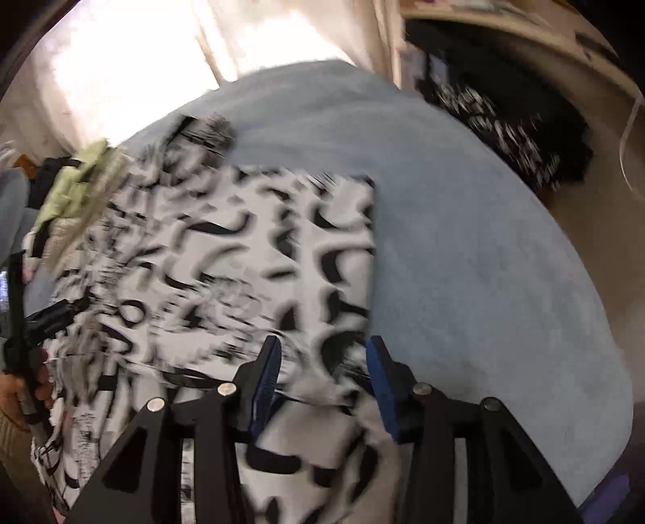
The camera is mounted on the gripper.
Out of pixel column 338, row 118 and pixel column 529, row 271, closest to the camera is pixel column 529, row 271.
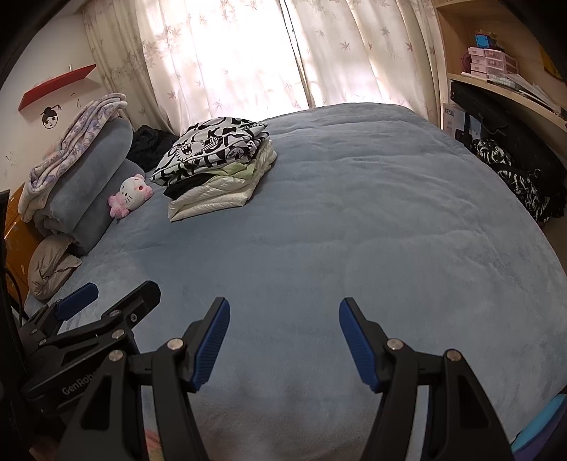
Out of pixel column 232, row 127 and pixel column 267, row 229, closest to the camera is pixel column 267, row 229.
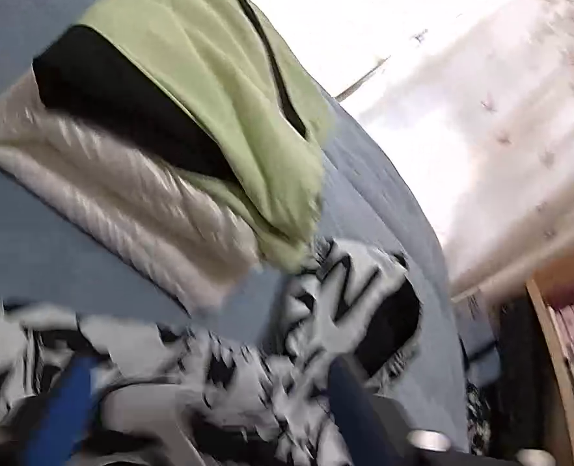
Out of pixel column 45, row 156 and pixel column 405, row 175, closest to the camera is pixel column 45, row 156.
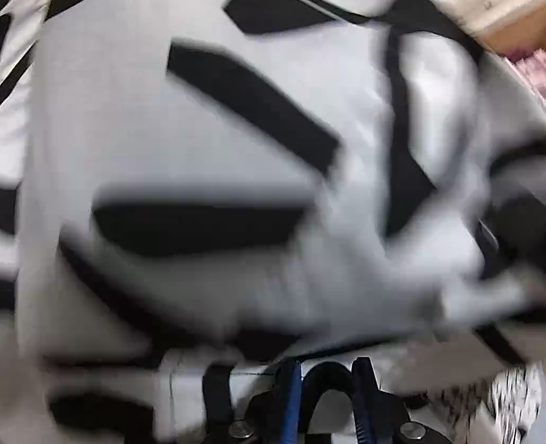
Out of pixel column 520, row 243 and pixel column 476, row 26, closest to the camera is pixel column 520, row 243.
